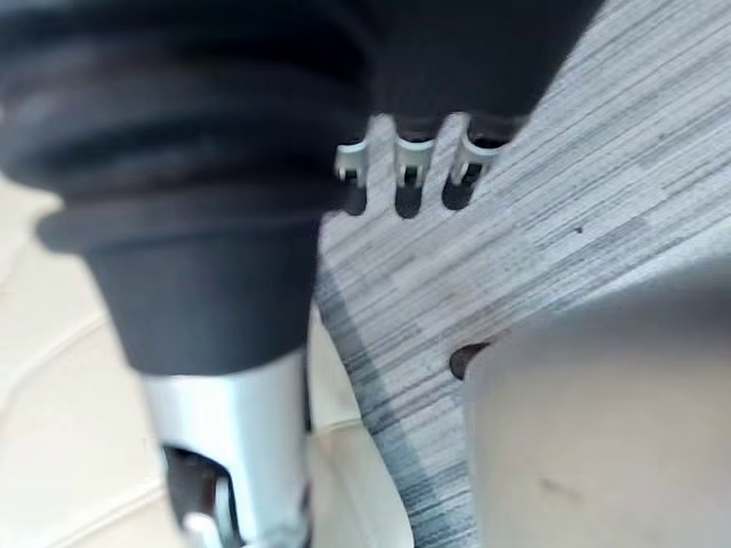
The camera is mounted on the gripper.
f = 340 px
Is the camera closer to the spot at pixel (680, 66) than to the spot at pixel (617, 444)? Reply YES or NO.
NO
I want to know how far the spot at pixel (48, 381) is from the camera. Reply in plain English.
Relative to the camera, the spot at pixel (48, 381) sits at a depth of 13.3 in.
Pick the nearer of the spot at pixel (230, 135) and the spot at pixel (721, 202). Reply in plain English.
Comparing the spot at pixel (230, 135) and the spot at pixel (721, 202), the smaller distance from the camera belongs to the spot at pixel (230, 135).
